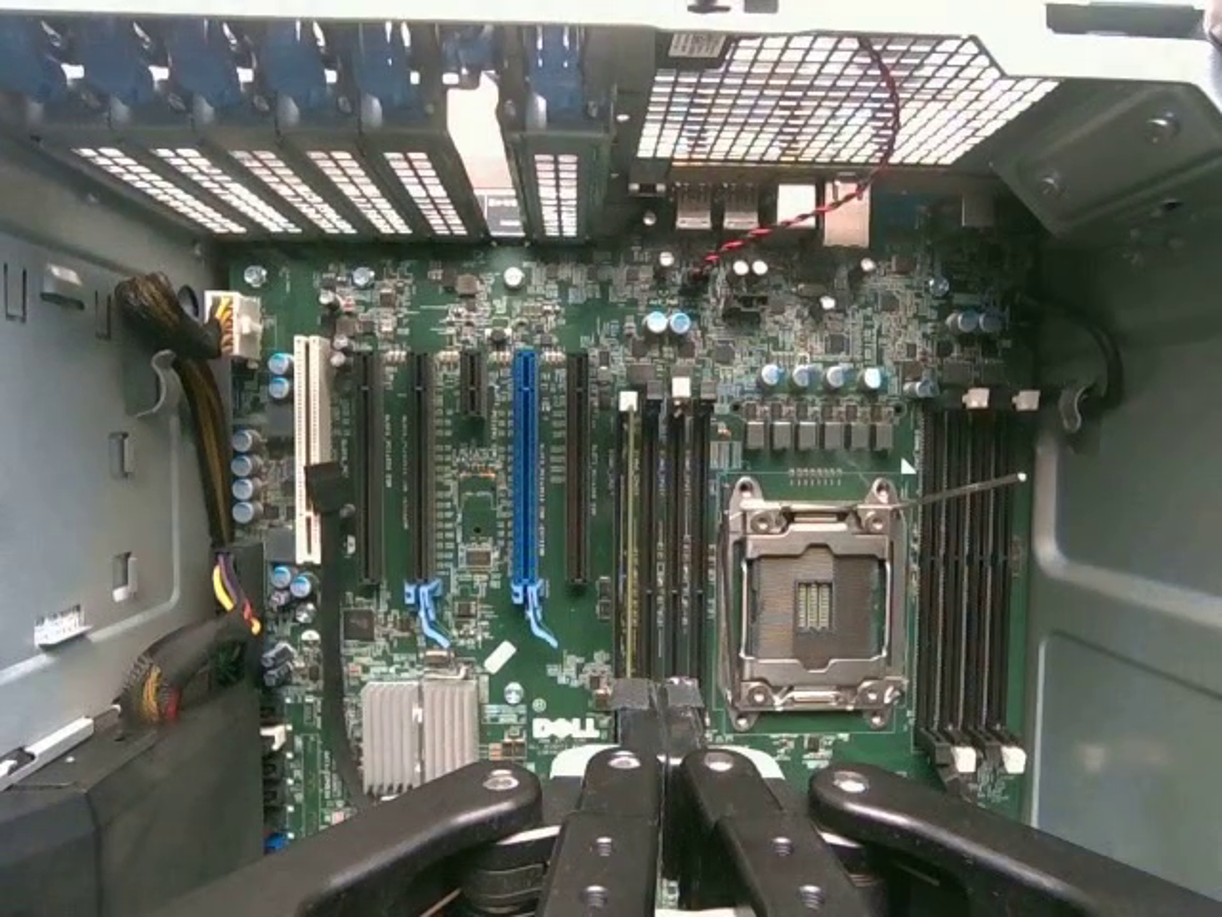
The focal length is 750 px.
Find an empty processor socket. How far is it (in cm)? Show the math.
Position in the image: (814, 604)
Endpoints: (812, 503), (812, 711)
Apparent span = 711 − 503 = 208 px
Physical span ≈ 8.4 cm
Depth = focal length × physical span ÷ apparent span = 750 × 8.4 ÷ 208 = 30.3 cm
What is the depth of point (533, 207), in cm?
24.7
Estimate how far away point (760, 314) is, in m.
0.30
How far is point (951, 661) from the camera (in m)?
0.31
